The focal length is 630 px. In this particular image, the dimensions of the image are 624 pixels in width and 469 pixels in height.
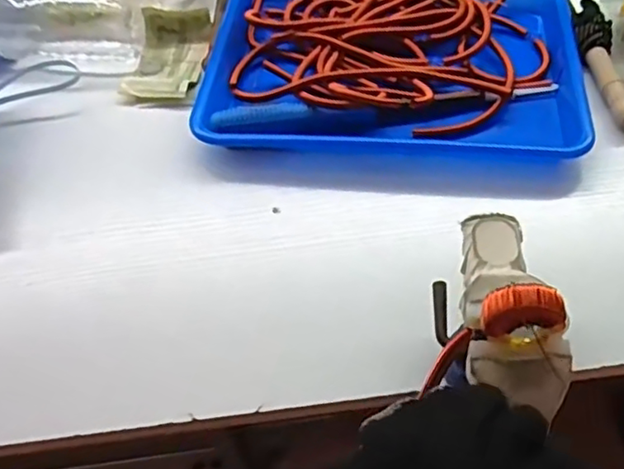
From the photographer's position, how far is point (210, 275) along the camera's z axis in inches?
19.58

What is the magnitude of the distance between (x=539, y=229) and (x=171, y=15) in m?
0.411

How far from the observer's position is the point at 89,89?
60.7 cm

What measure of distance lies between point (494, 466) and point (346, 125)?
348 millimetres

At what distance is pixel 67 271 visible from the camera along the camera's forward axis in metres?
0.496

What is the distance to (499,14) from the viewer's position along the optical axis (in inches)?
24.92

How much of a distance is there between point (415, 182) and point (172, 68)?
271 millimetres

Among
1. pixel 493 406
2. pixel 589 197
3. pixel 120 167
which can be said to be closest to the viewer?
pixel 493 406

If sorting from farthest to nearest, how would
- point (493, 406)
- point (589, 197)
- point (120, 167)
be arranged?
point (120, 167)
point (589, 197)
point (493, 406)

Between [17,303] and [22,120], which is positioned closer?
[17,303]

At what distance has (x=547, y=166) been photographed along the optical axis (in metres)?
0.516

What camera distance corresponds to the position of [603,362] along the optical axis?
1.316 feet

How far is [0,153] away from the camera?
580 mm

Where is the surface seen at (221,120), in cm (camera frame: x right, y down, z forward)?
(-7.2, -9.4, 54.6)

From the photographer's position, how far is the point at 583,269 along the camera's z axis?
0.449 metres

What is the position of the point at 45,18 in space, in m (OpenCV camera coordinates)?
(-0.254, -0.208, 0.668)

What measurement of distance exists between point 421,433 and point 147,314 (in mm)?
285

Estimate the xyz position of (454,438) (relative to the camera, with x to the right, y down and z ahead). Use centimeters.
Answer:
(6.1, 8.8, 26.1)

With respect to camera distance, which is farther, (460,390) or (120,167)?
(120,167)

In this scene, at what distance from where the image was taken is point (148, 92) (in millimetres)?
607

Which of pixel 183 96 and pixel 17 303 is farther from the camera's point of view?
pixel 183 96

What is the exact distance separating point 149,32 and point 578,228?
44.5cm
